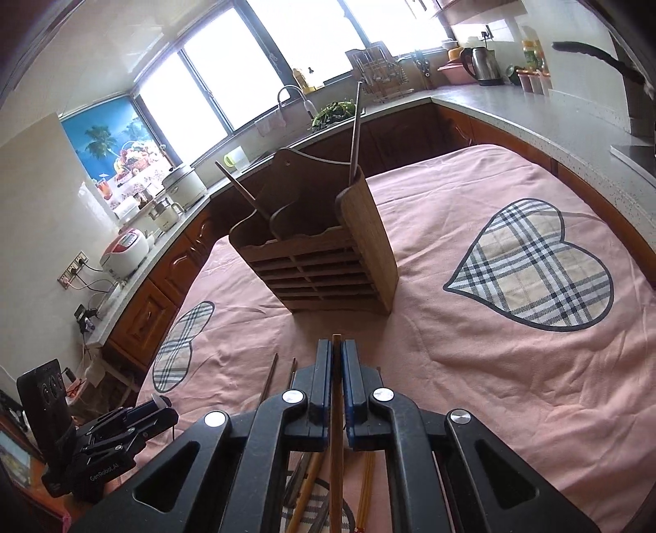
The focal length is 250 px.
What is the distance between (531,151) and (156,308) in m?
1.437

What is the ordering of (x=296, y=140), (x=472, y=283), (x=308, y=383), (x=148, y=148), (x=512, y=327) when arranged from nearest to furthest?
1. (x=308, y=383)
2. (x=512, y=327)
3. (x=472, y=283)
4. (x=296, y=140)
5. (x=148, y=148)

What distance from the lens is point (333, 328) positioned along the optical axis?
0.284 metres

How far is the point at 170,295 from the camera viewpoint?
106.7cm

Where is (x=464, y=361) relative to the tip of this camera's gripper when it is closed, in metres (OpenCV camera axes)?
(0.110, 0.031, 0.058)

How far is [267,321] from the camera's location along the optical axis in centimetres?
34.4

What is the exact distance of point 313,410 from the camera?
0.250ft

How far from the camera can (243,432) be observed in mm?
64

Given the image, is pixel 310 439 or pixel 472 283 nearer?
pixel 310 439

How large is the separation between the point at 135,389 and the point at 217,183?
158.5cm

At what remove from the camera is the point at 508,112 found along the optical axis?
1.362ft

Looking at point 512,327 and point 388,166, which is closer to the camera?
point 512,327

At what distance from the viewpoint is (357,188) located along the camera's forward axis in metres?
0.211

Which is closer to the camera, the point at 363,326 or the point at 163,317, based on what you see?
the point at 363,326

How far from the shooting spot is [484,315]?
8.11 inches

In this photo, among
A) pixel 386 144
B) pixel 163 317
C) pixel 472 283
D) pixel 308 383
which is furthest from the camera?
pixel 386 144

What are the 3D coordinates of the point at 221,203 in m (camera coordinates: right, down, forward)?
(-0.723, -0.506, 1.466)

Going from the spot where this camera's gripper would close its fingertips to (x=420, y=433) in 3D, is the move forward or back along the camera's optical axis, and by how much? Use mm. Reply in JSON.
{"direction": "back", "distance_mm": 70}

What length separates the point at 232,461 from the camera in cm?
5.9

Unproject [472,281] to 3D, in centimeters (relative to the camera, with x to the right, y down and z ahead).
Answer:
(14.7, 0.0, 23.8)

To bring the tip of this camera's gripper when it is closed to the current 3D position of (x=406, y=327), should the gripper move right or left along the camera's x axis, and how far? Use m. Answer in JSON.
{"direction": "right", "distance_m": 0.072}

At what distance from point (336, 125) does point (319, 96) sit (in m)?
0.525

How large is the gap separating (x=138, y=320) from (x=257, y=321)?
0.915 metres

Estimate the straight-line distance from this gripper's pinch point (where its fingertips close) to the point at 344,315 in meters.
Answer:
0.161

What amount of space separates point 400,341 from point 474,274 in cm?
11.0

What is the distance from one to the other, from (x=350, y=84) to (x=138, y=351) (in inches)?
76.62

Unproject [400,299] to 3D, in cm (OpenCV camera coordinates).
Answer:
(7.4, 2.0, 27.1)
